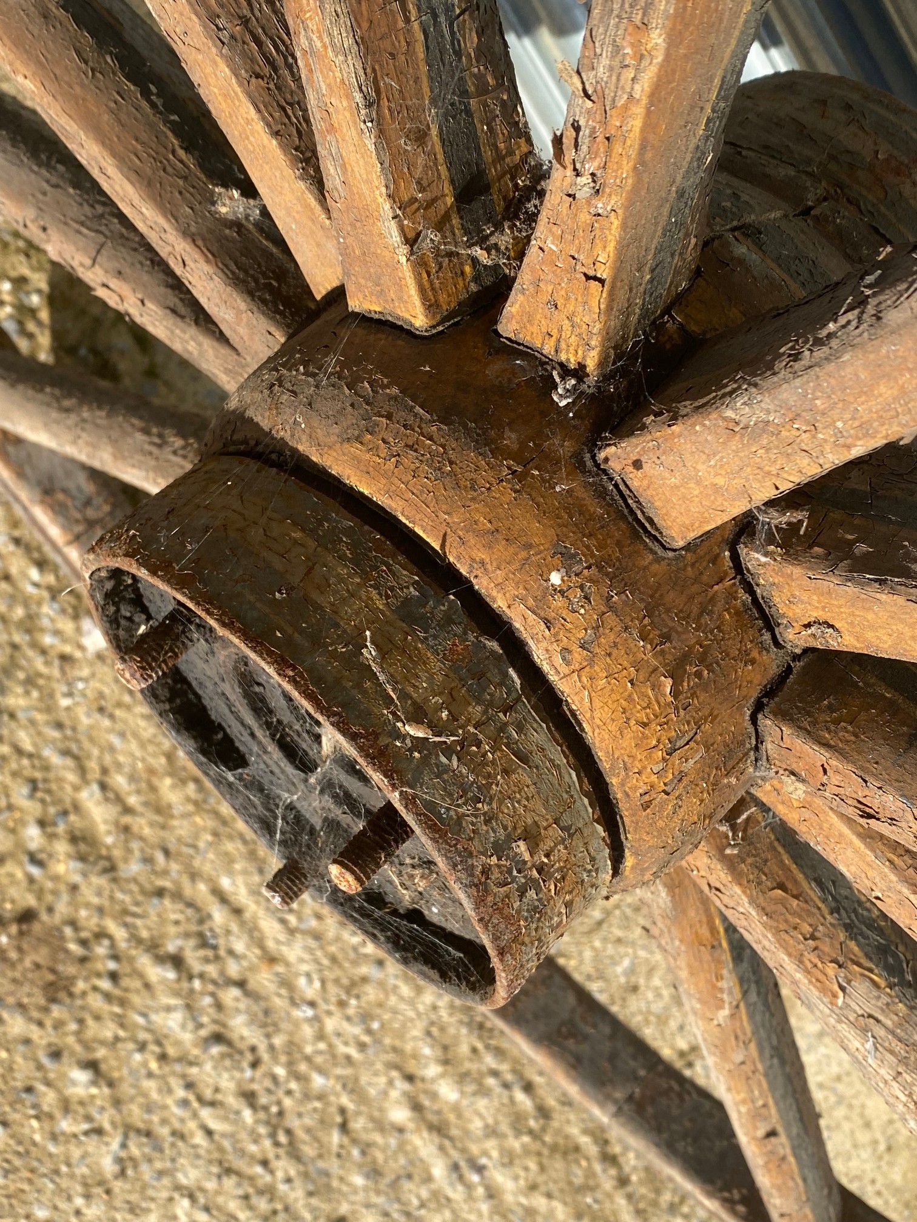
> In the real world, how wide is the second threaded rod located at <369, 850>?
0.5 inches
> Give me the depth of the second threaded rod located at <369, 850>.
18.4 inches
> Judging from the image, how far is the threaded bolt located at <158, 649> from the second threaded rod located at <369, 850>?
4.1 inches
> The threaded bolt located at <158, 649> — depth?
20.0 inches
